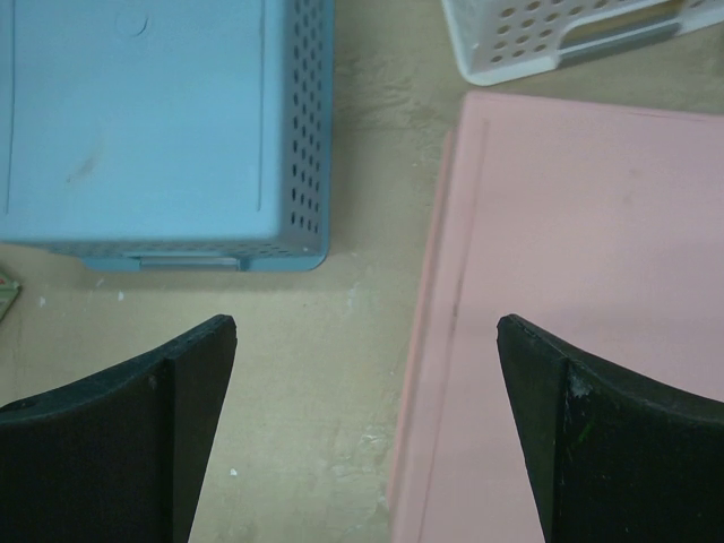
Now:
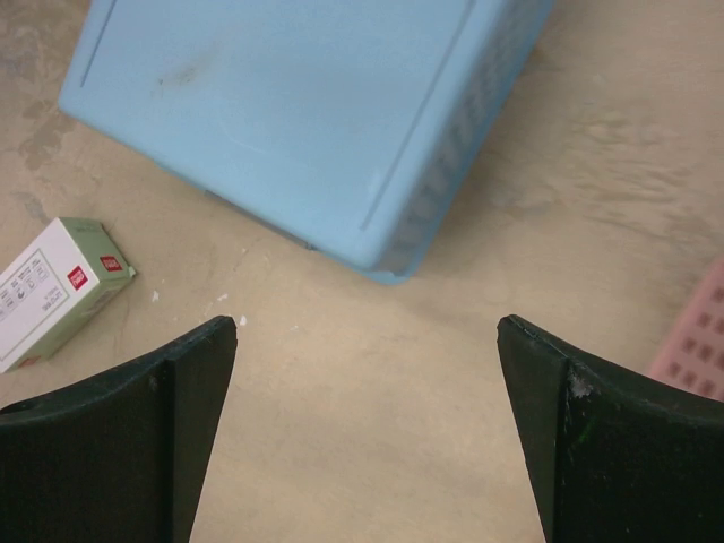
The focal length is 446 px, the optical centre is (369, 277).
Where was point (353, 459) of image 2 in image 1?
[237, 381]
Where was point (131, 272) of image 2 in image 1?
[15, 284]
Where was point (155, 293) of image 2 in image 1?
[43, 299]
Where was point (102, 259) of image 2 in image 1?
out of view
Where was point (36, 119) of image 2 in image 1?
out of view
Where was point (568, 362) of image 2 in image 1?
on the gripper
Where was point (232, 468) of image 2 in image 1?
hidden
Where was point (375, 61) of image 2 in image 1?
[138, 41]
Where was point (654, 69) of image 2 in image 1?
[365, 19]
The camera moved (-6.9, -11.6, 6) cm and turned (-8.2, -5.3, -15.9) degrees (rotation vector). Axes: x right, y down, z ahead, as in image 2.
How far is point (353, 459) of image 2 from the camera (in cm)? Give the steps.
In image 1: (237, 381)
Lens distortion: small
Without the rotation = (237, 381) rotated by (8.2, 5.3, 15.9) degrees = (269, 282)
Shift in y = 282 - 459 = -177 px
Pixels from centre = 282 - 277 = 5 px
Depth = (focal length * move down - pixels from centre * move ahead) / shift = (446 * (-11.6) - 5 * 6) / (-177) = (-5173.6 - 30) / (-177) = -5203.6 / (-177) = 29.4 cm
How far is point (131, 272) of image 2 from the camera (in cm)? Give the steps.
In image 1: (15, 284)
Lens distortion: small
Without the rotation = (15, 284) rotated by (8.2, 5.3, 15.9) degrees = (90, 134)
Shift in y = 134 - 272 = -138 px
Pixels from centre = 134 - 277 = -143 px
Depth = (focal length * move down - pixels from centre * move ahead) / shift = (446 * (-11.6) - (-143) * 6) / (-138) = (-5173.6 - (-858)) / (-138) = -4315.6 / (-138) = 31.3 cm
